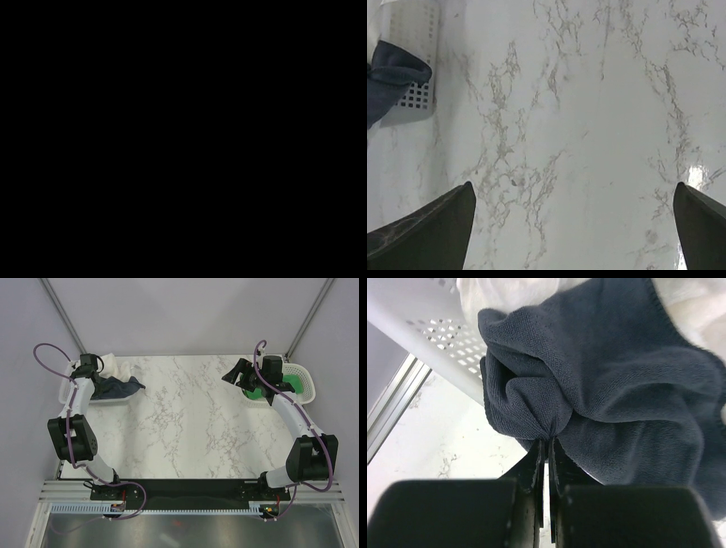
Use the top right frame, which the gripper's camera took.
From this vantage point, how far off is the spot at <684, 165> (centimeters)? Approximately 32.5 centimeters.
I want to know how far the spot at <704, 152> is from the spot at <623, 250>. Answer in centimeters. Approximately 13.0 centimeters.
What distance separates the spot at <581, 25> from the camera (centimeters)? Approximately 41.8 centimeters.
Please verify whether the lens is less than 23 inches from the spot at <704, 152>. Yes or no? Yes.
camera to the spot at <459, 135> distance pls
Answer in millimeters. Approximately 572 millimeters.
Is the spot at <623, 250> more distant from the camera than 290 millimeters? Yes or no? Yes.
